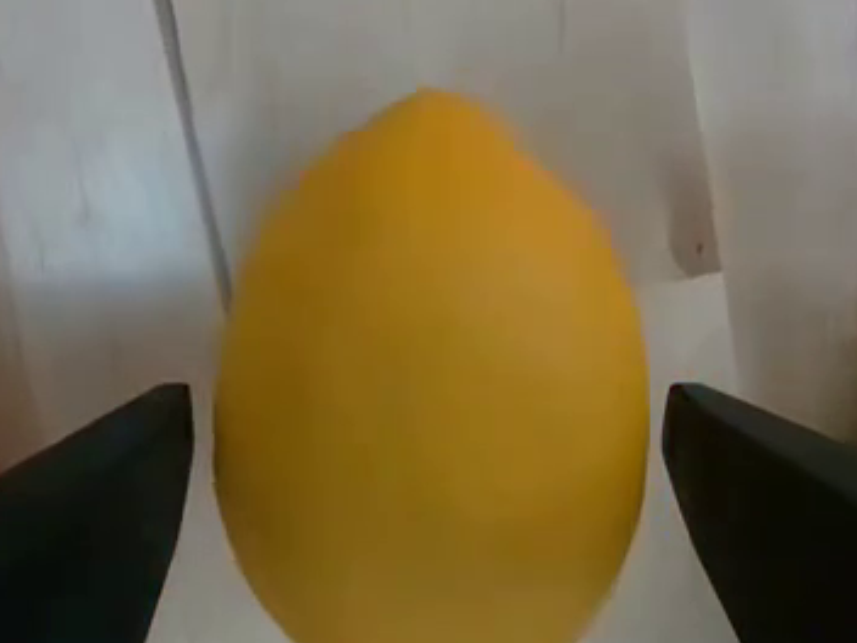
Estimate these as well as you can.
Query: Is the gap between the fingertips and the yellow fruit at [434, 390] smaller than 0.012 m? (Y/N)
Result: N
